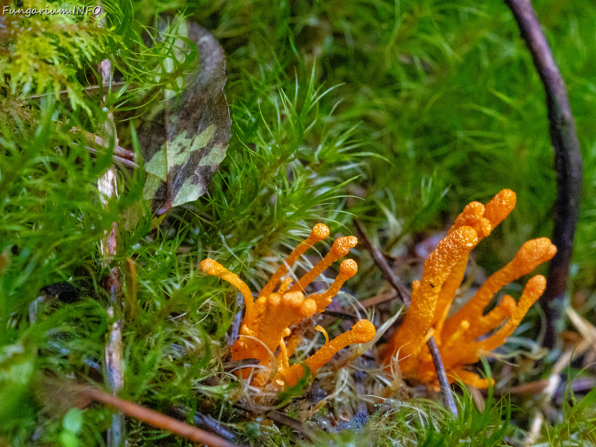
Which is nearer to us in this shot, the bumpy orange club tip near (331,350) or the dry grass blade near (555,385)? Answer in a sentence.

The closer one is the bumpy orange club tip.

the mottled fallen leaf vs point (385,37), which is further away
Tell me briefly.

Looks like point (385,37).

please estimate depth for the thin brown twig near (111,280)
Give it in inches. Answer in a sentence.

That's 3.8 in.

The mottled fallen leaf near (187,128) is how far from the clustered orange fungal club near (470,314) in inches? Answer in a sentence.

They're about 2.2 in apart.

